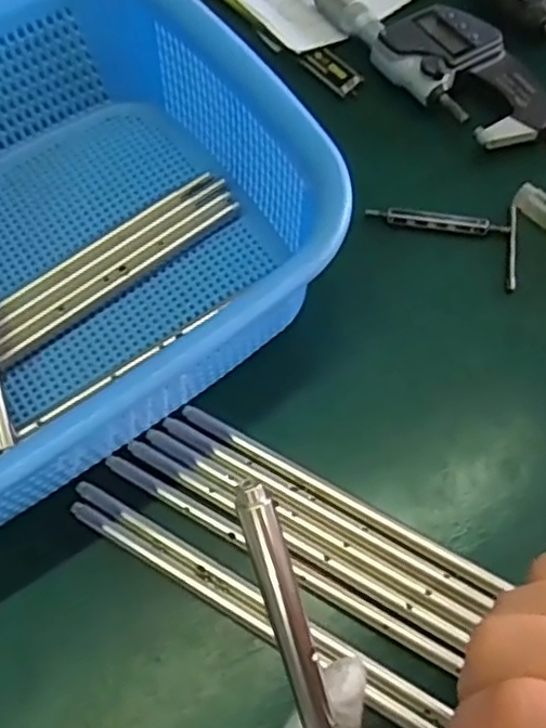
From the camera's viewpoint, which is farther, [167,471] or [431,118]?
[431,118]

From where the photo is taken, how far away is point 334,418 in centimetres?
32.6

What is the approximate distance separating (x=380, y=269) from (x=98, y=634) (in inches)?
8.04

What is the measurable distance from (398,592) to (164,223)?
0.199m

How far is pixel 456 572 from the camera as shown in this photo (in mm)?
277

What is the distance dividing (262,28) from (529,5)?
14.3 cm

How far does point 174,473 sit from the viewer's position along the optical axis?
30.6 cm

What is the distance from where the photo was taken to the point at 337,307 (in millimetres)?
352

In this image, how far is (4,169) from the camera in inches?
14.88

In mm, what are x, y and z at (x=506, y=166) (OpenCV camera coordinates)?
(117, -99, 364)

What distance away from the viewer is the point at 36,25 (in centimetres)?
35.3

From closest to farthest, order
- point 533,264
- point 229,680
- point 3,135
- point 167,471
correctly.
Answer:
1. point 229,680
2. point 167,471
3. point 533,264
4. point 3,135

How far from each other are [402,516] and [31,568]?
15.2 cm

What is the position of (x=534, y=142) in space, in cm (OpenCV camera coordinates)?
(13.2, -11.2, 36.5)

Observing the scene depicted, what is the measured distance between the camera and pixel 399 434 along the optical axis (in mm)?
317

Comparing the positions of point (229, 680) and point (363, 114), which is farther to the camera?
point (363, 114)

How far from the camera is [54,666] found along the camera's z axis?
0.284m

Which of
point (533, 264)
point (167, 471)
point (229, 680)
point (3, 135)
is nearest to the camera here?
point (229, 680)

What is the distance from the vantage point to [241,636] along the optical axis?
0.282 m

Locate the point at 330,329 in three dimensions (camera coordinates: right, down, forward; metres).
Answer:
(0.028, -0.016, 0.348)

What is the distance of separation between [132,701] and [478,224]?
25.6 cm

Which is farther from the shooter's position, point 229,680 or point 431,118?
point 431,118

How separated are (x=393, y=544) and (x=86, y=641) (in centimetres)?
12.6
